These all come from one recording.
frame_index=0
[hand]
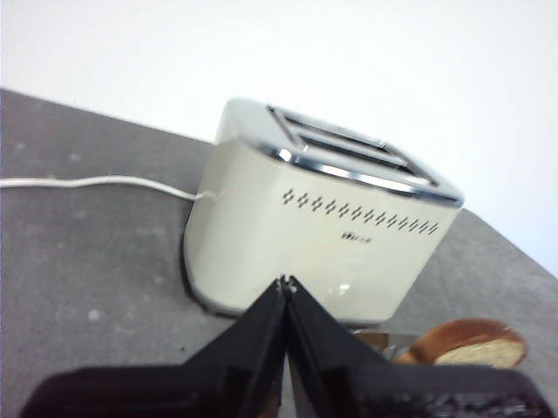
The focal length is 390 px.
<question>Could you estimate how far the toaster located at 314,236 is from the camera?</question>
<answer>Roughly 0.345 metres</answer>
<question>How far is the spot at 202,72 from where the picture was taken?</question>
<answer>Roughly 0.710 metres</answer>
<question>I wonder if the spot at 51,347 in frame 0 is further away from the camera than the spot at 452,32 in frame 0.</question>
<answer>No</answer>
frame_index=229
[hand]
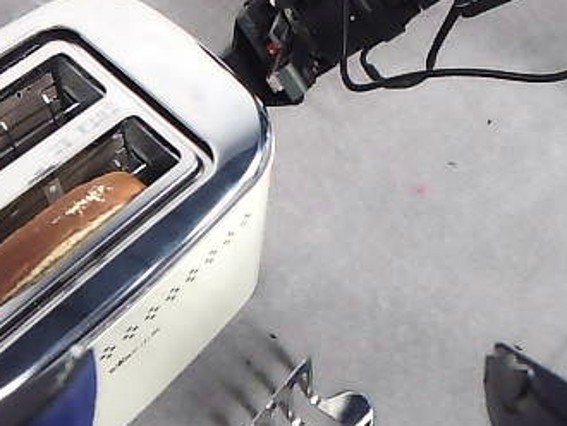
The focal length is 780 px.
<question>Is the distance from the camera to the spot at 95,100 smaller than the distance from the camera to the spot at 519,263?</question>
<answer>Yes</answer>
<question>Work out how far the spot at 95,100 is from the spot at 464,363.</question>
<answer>Roughly 0.294 metres</answer>
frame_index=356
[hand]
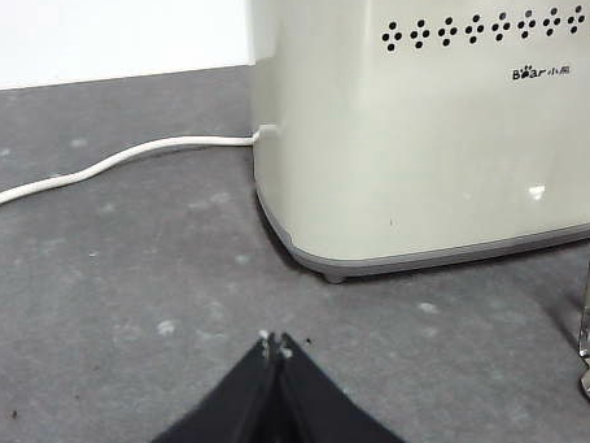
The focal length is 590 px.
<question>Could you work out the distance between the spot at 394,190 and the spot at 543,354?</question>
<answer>Roughly 0.111 metres</answer>
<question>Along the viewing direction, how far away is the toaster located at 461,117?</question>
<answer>Roughly 0.298 metres</answer>
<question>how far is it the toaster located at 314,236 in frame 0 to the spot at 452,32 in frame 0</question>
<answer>Roughly 0.654 metres</answer>
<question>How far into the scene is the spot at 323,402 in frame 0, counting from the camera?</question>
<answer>Roughly 0.074 metres</answer>
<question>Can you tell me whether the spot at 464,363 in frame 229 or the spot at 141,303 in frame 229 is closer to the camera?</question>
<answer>The spot at 141,303 in frame 229</answer>
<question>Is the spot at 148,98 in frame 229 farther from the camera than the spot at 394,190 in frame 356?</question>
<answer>Yes</answer>
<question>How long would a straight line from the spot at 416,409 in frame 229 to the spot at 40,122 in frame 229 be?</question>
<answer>Roughly 0.289 metres</answer>
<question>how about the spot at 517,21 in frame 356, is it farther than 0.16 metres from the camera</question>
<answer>Yes</answer>
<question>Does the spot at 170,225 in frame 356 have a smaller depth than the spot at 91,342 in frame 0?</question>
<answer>No</answer>
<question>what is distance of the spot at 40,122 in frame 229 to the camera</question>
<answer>Roughly 0.414 metres</answer>
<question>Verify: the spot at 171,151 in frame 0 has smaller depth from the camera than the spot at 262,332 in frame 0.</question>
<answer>No</answer>
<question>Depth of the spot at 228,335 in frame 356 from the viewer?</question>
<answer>Roughly 0.313 metres</answer>
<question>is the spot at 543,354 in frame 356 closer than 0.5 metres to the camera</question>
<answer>Yes</answer>
